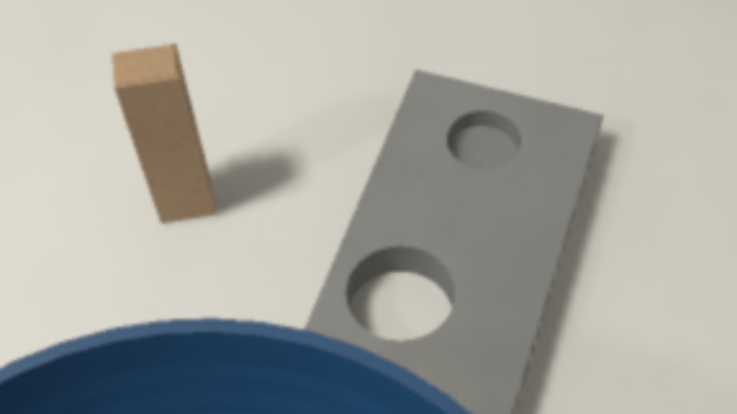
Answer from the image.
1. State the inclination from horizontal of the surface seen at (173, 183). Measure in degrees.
90
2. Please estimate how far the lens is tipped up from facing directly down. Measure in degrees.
35
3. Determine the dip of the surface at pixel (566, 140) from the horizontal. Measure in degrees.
0
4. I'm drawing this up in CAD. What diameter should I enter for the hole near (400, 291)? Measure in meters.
0.026
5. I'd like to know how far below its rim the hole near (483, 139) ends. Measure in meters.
0.006
